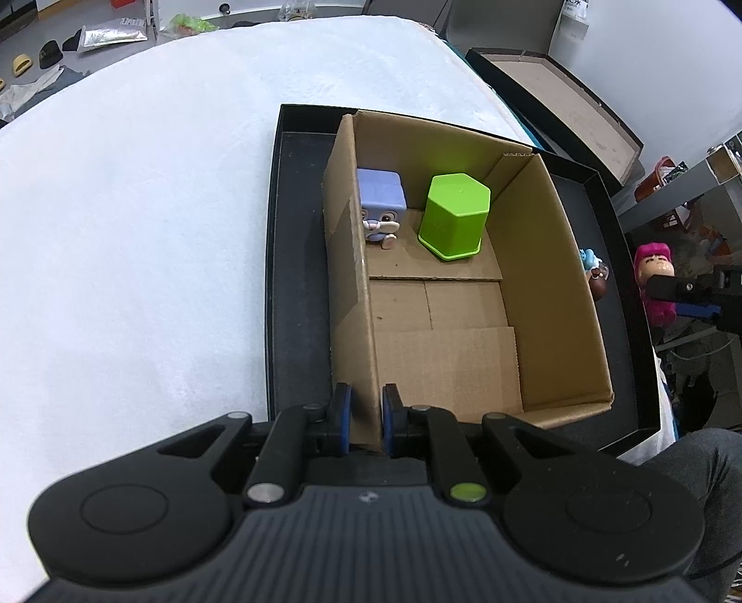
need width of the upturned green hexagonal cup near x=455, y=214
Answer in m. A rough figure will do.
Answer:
~0.05 metres.
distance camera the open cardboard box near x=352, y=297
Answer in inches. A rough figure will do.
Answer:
~7 inches.
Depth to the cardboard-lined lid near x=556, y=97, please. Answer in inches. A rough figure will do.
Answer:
~22 inches.
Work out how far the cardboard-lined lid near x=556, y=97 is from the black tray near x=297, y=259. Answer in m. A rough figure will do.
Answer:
~0.69 metres.
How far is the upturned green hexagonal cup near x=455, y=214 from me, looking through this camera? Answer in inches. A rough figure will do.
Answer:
~9 inches.
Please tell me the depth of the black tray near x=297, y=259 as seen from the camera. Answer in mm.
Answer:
~259 millimetres.
